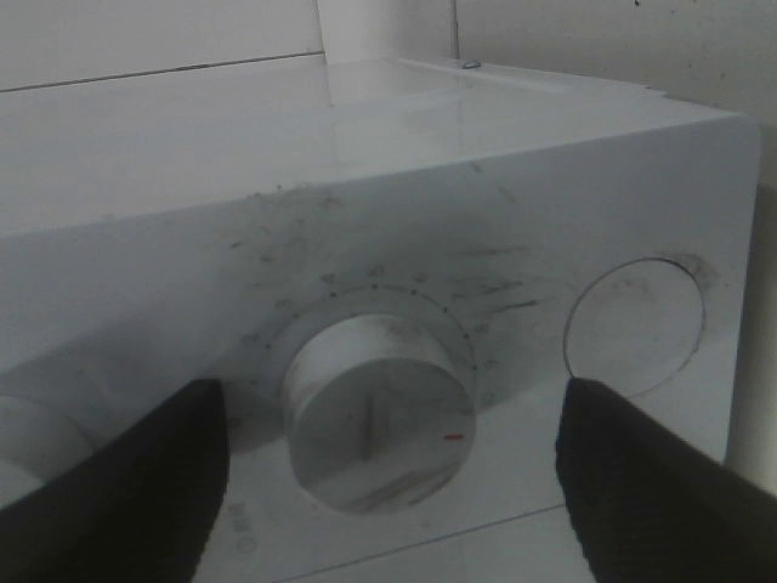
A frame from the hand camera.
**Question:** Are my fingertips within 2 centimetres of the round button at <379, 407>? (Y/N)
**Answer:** Y

